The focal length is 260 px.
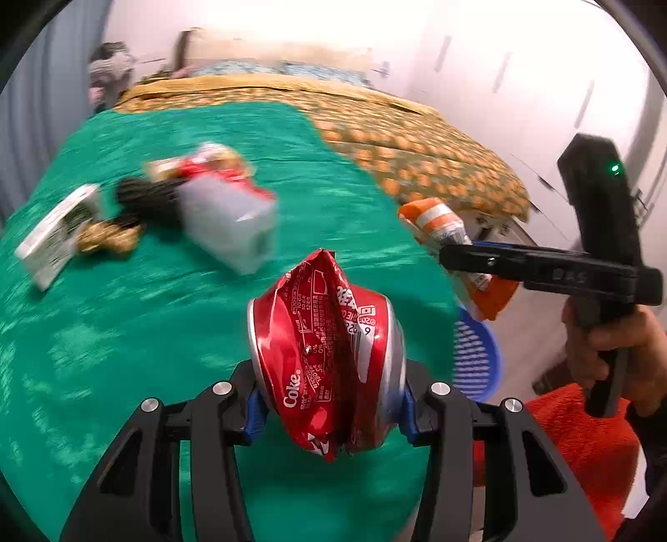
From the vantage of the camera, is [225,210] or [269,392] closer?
[269,392]

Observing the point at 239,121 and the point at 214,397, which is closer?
the point at 214,397

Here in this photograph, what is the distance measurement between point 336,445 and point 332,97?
1.22 metres

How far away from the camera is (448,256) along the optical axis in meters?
0.17

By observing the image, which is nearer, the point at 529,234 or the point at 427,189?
the point at 427,189

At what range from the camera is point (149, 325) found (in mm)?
151

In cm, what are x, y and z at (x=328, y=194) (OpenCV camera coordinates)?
(-0.6, -11.1, 32.4)

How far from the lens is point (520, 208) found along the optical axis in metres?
0.93

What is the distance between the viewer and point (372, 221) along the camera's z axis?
0.30 m

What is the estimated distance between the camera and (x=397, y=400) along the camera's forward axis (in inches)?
3.02

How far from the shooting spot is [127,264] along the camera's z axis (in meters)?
0.18

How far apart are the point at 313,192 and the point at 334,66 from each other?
7.519ft

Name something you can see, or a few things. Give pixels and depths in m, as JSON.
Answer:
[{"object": "crushed Coke can", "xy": [327, 355], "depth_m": 0.089}, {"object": "green cloth", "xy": [146, 334], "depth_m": 0.146}]

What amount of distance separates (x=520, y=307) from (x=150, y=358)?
139.0 cm

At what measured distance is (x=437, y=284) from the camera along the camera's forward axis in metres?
0.25

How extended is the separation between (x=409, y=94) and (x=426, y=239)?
301.7cm

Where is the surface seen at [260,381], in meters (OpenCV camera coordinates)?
(-0.024, 0.034, 0.077)

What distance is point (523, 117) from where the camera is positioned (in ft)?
4.02
